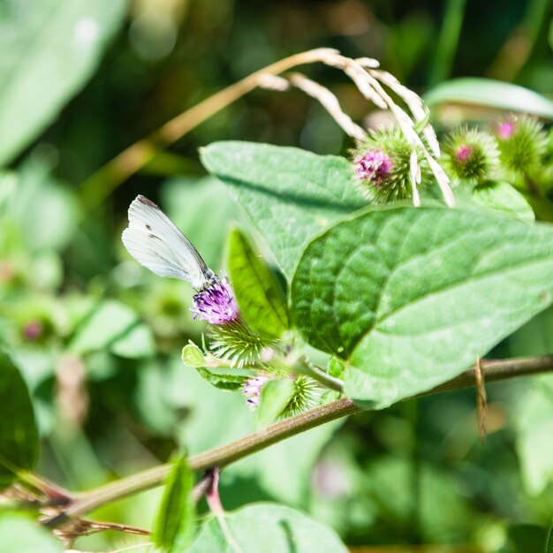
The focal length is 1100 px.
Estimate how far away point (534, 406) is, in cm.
40.8
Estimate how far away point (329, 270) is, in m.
0.263
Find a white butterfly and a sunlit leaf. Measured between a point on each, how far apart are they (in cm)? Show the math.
White butterfly: at (162, 245), depth ≈ 28.1 cm
Sunlit leaf: at (268, 532), depth ≈ 28.8 cm
Offset in the image plane ≈ 7.9 cm
Depth offset = 28.8 - 28.1 = 0.7 cm
Straight-line distance = sqrt(offset in the image plane^2 + depth offset^2) = sqrt(7.9^2 + 0.7^2) = 7.9 cm
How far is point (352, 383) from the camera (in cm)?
26.6
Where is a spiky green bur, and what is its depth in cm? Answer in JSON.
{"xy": [387, 166], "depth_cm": 29.5}
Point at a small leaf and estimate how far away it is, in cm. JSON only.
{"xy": [285, 193], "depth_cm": 30.8}
